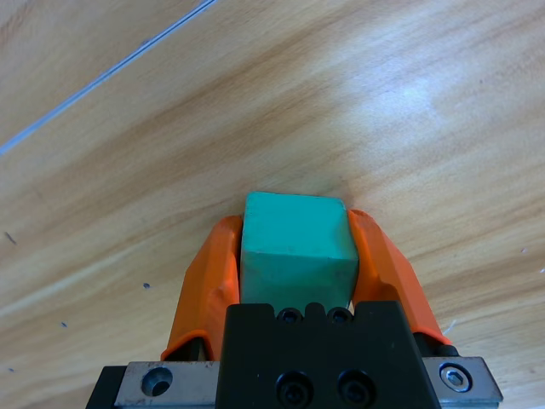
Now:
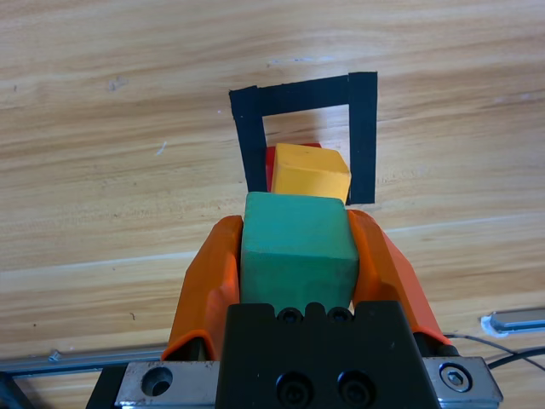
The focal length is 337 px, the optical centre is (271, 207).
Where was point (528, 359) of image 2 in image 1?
out of view
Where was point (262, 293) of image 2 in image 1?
moved
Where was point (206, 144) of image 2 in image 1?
[516, 310]
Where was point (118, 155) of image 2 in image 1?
hidden
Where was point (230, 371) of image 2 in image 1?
on the gripper
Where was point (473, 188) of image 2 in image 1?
out of view
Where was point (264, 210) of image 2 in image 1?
moved
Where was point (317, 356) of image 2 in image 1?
on the gripper
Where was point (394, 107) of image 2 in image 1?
out of view
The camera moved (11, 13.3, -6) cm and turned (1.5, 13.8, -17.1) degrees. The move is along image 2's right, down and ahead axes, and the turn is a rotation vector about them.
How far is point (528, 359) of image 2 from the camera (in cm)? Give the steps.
Match in image 1: out of view, so can't triangulate
Depth ≈ 37.0 cm
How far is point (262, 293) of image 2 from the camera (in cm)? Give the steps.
Match in image 1: it moved, so can't triangulate
Depth ≈ 11.9 cm
